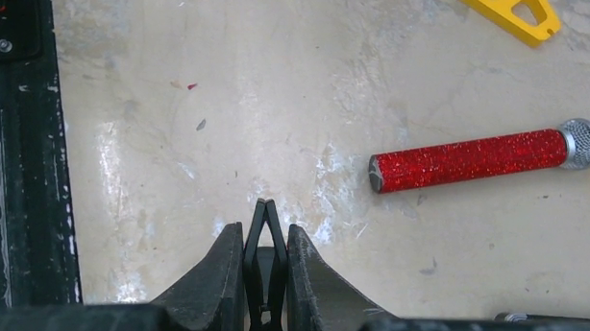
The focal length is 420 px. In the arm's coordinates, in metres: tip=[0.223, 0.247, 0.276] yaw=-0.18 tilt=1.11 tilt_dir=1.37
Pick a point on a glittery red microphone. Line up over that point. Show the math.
Glittery red microphone: at (570, 147)
Spot straight below the gripper: (265, 257)
Offset right in the image ≈ 0.295 m
Offset up in the image ≈ 0.131 m
Image right, in the arm's axes = (cos(yaw), sin(yaw)) = (cos(-0.18), sin(-0.18)) = (0.984, -0.179)
Image up, in the arm's axes = (-sin(yaw), cos(yaw)) = (0.179, 0.984)
Move = offset right · image right + offset up · image up = 0.295 · (0.984, -0.179) + 0.131 · (0.179, 0.984) = (0.314, 0.076) m
New position = tip + move = (0.223, 0.247) + (0.314, 0.076) = (0.537, 0.323) m
Length of the move = √(0.314² + 0.076²) = 0.323 m
Lined up before the move (within 0.02 m)? 0.323 ≥ 0.02, so no
